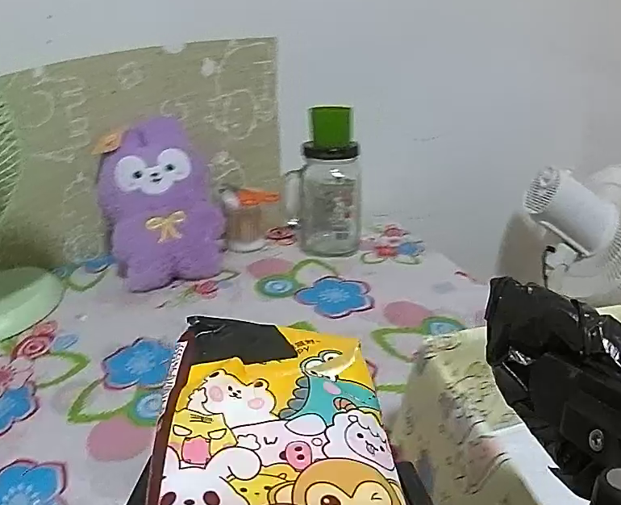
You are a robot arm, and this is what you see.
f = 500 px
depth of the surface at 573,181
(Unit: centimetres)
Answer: That's 72.8 cm.
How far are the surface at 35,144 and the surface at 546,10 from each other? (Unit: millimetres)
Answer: Around 871 mm, point to point.
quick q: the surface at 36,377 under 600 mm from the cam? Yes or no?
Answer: Yes.
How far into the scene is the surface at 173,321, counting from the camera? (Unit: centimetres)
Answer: Roughly 49.7 cm from the viewpoint.
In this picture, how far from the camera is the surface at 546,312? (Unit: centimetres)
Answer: That's 12.8 cm.
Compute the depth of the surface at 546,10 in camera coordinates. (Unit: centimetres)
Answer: 76.9 cm or so.
